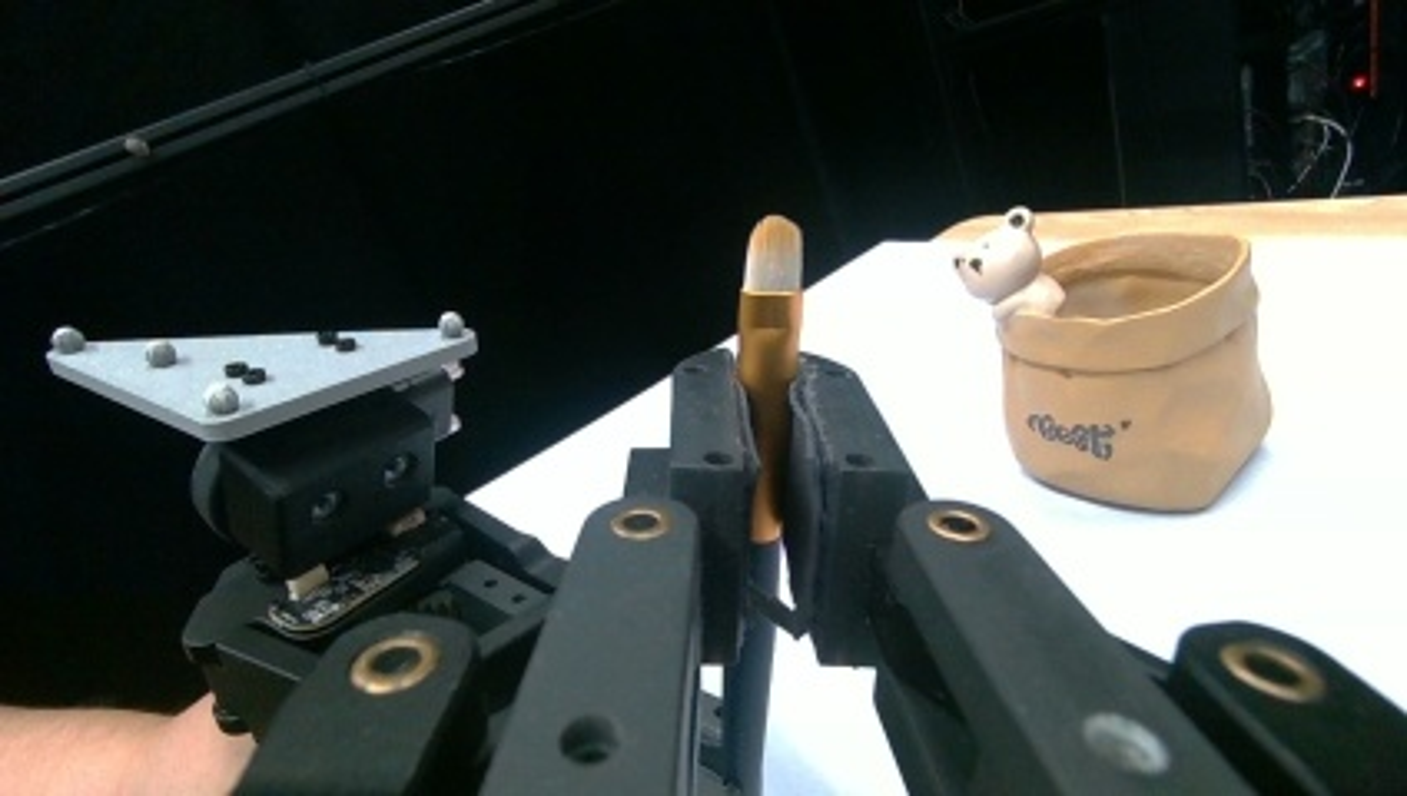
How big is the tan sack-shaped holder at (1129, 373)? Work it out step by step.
Actual size ≈ 9.9 cm
Edges: (1124, 237), (1145, 504)
Size in the image = √((1145 − 1124)² + (504 − 237)²) = 268 px
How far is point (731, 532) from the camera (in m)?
0.081
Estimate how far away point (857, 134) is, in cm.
132.4
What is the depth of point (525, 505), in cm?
44.6
